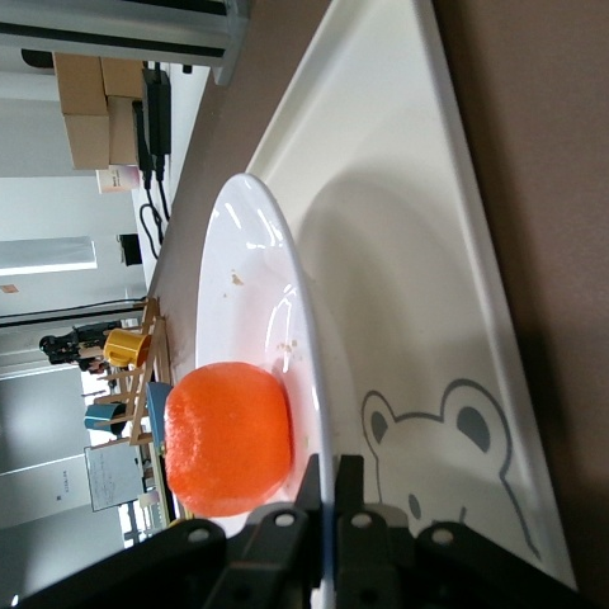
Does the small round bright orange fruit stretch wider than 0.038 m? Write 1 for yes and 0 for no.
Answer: 1
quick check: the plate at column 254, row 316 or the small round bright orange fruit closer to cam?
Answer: The small round bright orange fruit.
